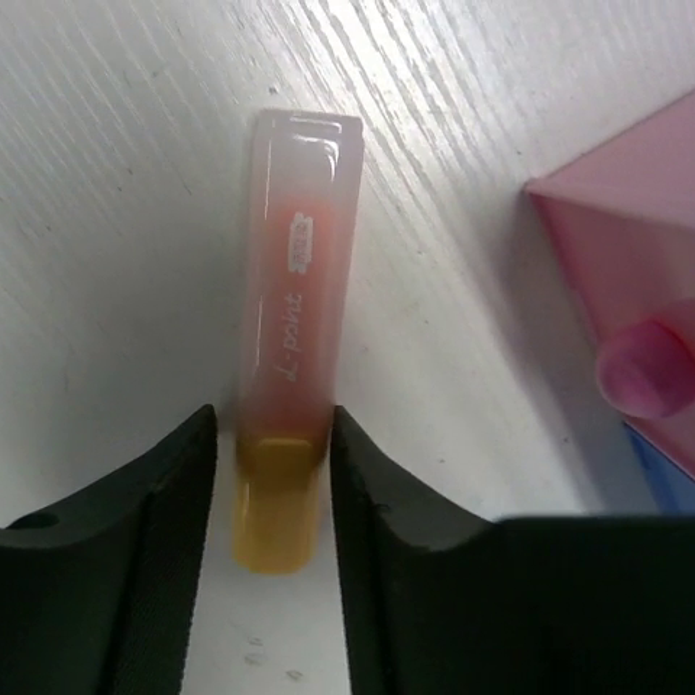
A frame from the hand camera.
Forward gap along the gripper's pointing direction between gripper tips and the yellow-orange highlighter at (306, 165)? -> about 0.031 m
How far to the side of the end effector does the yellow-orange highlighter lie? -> 0.008 m to the right
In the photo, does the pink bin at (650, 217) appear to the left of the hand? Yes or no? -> no
